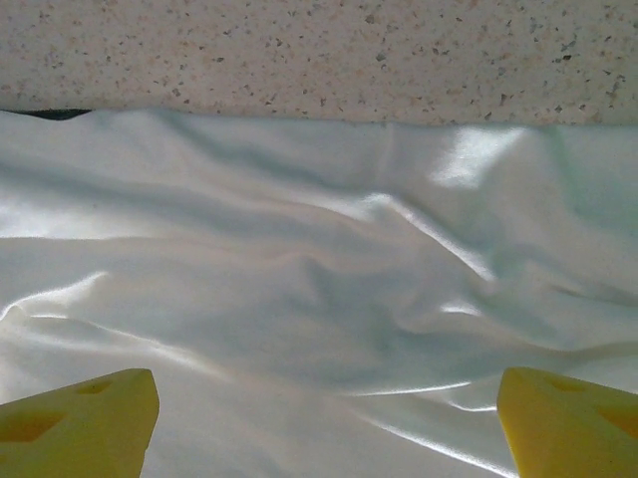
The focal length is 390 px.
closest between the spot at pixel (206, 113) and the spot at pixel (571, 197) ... The spot at pixel (571, 197)
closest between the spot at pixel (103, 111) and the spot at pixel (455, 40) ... The spot at pixel (455, 40)
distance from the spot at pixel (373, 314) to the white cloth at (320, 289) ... 3 cm
